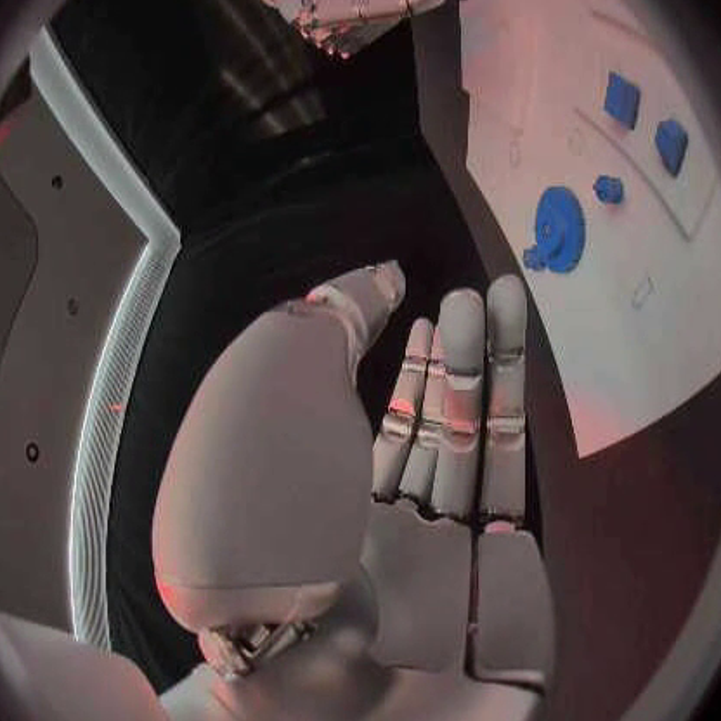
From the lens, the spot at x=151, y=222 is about 112.2 cm away.
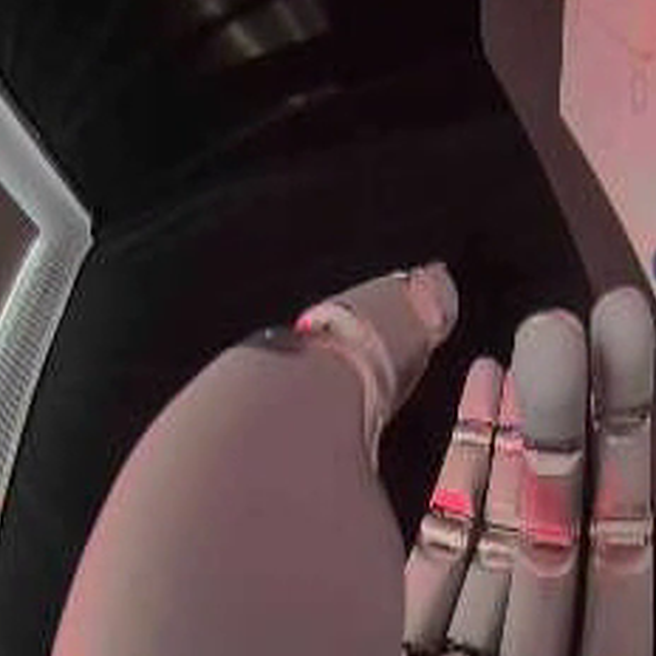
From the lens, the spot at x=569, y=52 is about 30.3 cm away.
